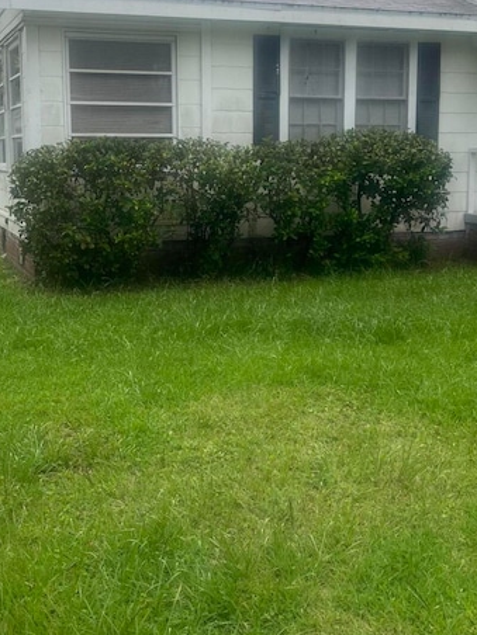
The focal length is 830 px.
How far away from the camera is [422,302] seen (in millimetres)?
6978

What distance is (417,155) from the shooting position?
8.64 m

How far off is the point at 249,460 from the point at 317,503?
1.67 feet

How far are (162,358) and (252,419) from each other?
1.23 metres

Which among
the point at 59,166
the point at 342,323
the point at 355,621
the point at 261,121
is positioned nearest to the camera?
the point at 355,621

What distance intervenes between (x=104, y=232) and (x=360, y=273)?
276 cm

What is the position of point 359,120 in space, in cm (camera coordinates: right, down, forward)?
(140, -229, 953)

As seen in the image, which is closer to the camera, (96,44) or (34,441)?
(34,441)

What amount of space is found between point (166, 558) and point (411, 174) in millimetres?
6542

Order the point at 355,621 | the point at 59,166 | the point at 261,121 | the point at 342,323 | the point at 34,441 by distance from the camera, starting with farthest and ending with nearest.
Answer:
the point at 261,121 → the point at 59,166 → the point at 342,323 → the point at 34,441 → the point at 355,621

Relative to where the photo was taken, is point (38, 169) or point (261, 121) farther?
point (261, 121)

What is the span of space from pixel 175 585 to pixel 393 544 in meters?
0.79

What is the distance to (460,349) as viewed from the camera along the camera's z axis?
5.48m

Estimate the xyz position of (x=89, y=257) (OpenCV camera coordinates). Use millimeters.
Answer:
(-1388, -560, 7725)

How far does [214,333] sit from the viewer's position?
5.99 metres

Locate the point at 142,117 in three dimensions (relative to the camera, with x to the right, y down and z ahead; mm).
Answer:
(-1014, -2125, 8711)

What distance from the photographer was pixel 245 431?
13.4 ft

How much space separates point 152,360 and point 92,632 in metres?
2.91

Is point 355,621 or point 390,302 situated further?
point 390,302

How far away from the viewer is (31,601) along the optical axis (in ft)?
8.56

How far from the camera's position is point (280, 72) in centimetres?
903

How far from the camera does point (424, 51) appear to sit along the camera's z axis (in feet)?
31.2

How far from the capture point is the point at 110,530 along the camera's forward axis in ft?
10.1
